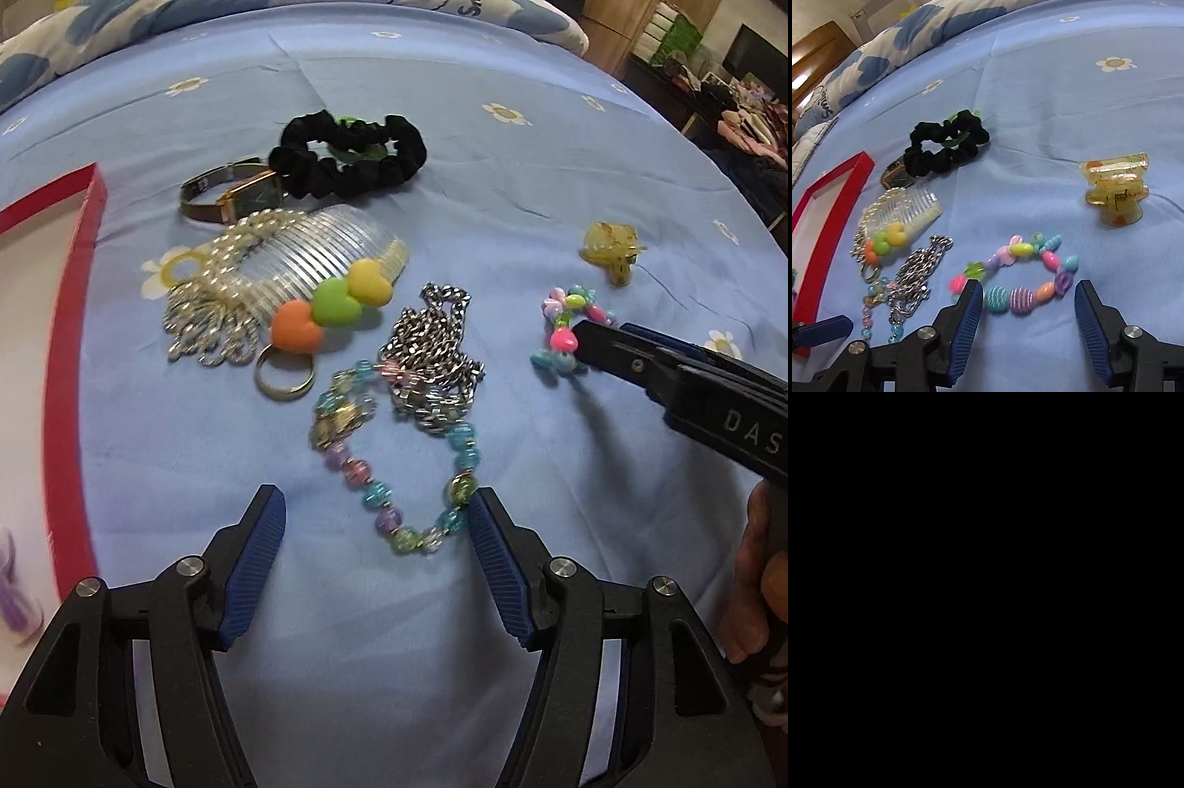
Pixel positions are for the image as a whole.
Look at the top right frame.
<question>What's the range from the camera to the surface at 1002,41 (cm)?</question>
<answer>46.1 centimeters</answer>
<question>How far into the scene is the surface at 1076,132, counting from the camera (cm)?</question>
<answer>19.0 centimeters</answer>
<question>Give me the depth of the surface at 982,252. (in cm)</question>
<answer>15.4 centimeters</answer>
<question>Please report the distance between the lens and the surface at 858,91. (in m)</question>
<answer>0.813 meters</answer>
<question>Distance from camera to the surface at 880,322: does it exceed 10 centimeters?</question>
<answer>Yes</answer>
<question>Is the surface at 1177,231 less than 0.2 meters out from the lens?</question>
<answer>Yes</answer>
